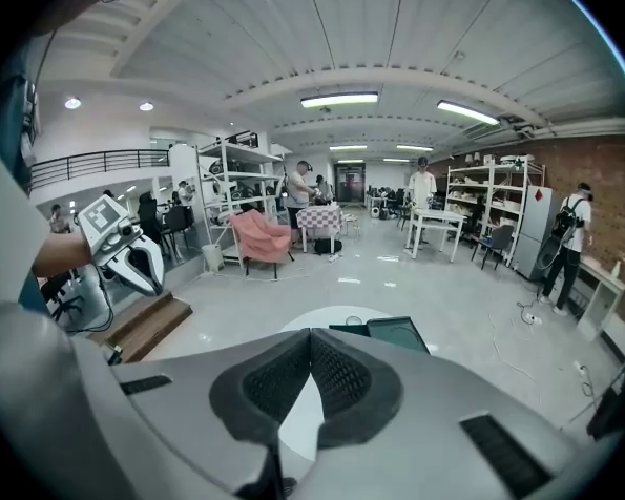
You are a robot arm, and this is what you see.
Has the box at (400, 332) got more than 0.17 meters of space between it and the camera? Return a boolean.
True
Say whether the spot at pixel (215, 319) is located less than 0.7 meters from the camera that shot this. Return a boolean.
False
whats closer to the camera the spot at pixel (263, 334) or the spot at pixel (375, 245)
The spot at pixel (263, 334)
